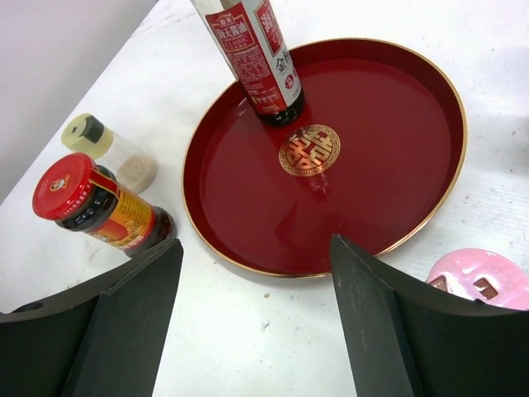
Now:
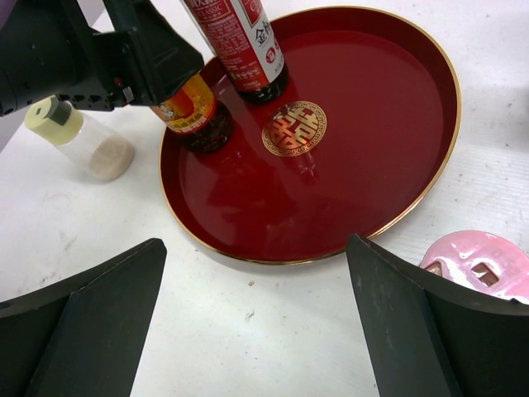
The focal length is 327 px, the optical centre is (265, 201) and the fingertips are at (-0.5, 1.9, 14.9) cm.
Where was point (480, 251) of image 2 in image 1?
[481, 267]
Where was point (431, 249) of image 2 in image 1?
[437, 265]
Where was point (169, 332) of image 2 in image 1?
[188, 339]
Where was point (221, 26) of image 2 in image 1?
[245, 55]
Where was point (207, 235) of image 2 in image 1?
[225, 247]
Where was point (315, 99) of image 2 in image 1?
[329, 123]
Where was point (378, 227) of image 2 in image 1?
[388, 245]
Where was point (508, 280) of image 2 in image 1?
[507, 294]
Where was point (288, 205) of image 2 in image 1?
[300, 221]
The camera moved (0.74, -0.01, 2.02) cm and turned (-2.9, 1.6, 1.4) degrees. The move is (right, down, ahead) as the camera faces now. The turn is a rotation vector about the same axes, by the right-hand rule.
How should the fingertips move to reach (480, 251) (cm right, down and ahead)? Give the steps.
In image 1: (481, 267)
Lens distortion: small
With the camera's turn undone = (481, 267) rotated by (2.9, -1.6, -1.4) degrees = (468, 244)
Disparity in x = 468 - 480 = -12 px
Pixels from centre = 468 - 265 = 203 px
Depth = (focal length · move right - pixels from centre · move ahead) / disparity = (327 · 0.74 - 203 · 2.02) / (-12) = (241.98 - 410.06) / (-12) = -168.08 / (-12) = 14.0 cm
Right of the camera = (x - centre x) · depth / focal length = (480 - 265) · 14.0 / 327 = 9.2 cm
Down from the camera = (y - centre y) · depth / focal length = (251 - 201) · 14.0 / 327 = 2.1 cm
Offset = (right, down, depth) - fingertips = (9.2, 2.1, 14.0) - (-0.5, 1.9, 14.9) = (9.7, 0.2, -0.9) cm
Between the fingers? no
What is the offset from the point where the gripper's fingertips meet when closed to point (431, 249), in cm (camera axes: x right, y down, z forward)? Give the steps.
In image 1: (437, 265)
Lens distortion: small
With the camera's turn undone = (437, 265) rotated by (2.9, -1.6, -1.4) degrees = (425, 243)
Disparity in x = 425 - 431 = -6 px, too small to triangulate
Depth by eye ≈ 15.3 cm
Right of the camera = (x - centre x) · depth / focal length = (431 - 265) · 15.3 / 327 = 7.8 cm
Down from the camera = (y - centre y) · depth / focal length = (249 - 201) · 15.3 / 327 = 2.2 cm
Offset = (right, down, depth) - fingertips = (7.8, 2.2, 15.3) - (-0.5, 1.9, 14.9) = (8.3, 0.3, 0.4) cm
Between the fingers? no
